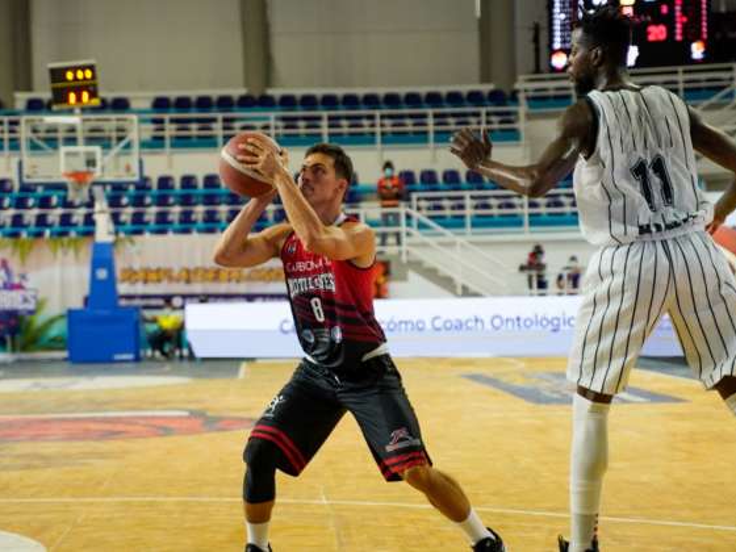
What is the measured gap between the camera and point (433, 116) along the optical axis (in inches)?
1018

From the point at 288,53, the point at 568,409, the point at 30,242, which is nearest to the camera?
the point at 568,409

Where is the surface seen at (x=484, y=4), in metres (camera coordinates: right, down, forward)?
(2.99, -6.98, 27.70)

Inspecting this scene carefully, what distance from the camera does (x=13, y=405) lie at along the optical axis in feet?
36.9

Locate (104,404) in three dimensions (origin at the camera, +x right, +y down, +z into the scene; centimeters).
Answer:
(-276, 134, 1110)

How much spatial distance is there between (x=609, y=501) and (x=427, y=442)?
256 cm

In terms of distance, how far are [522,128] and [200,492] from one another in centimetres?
1970

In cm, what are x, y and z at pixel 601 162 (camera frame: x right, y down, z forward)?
(79, -39, 367)

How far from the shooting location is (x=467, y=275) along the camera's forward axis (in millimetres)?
21042

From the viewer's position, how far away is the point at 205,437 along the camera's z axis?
8.44 metres

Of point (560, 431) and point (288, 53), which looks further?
point (288, 53)

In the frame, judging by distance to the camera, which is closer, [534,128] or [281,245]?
[281,245]

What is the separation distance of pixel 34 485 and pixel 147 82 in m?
23.0

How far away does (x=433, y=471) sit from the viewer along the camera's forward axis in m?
3.99

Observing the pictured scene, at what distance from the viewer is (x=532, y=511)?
5.37m

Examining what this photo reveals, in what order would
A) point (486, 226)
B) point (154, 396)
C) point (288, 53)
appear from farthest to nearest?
point (288, 53) > point (486, 226) > point (154, 396)

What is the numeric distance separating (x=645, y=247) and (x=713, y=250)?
9.6 inches

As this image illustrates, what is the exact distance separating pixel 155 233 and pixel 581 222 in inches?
733

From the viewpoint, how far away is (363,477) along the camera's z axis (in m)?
6.50

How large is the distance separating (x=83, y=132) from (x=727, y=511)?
21319 mm

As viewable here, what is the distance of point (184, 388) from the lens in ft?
42.4

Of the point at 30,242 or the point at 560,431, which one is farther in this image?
the point at 30,242

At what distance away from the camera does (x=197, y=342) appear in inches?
717
